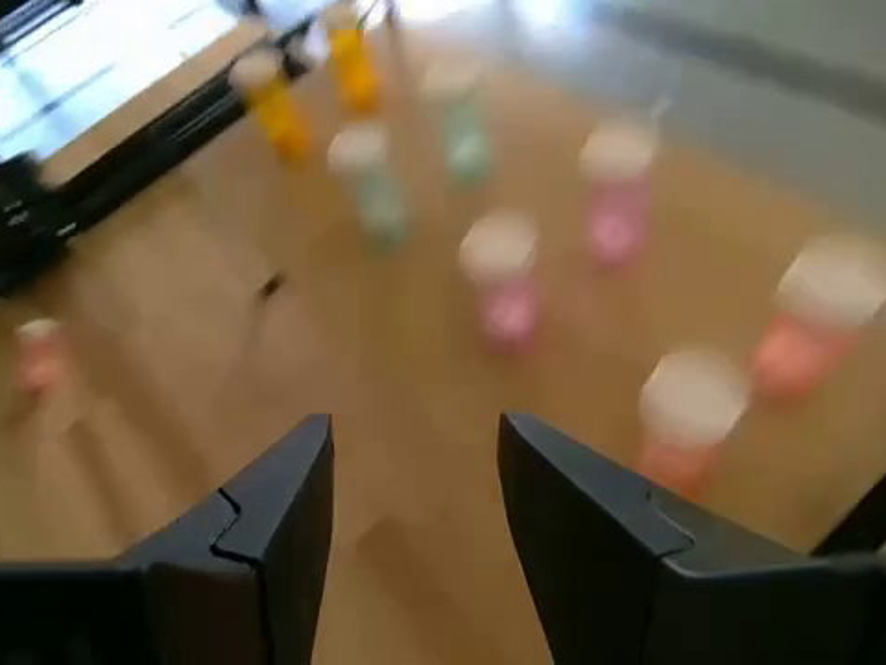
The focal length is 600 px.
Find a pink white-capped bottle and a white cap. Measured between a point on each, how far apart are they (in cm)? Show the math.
Pink white-capped bottle: at (838, 283), depth ≈ 17.8 cm
White cap: at (694, 398), depth ≈ 17.9 cm
Gap across the image ≈ 5.5 cm
Depth gap = 17.9 − 17.8 = 0.1 cm
Total distance = √(gap across the image² + depth gap²) = √(5.5² + 0.1²) = 5.5 cm
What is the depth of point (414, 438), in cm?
42.0
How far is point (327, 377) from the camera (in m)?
0.465
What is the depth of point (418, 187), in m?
0.338
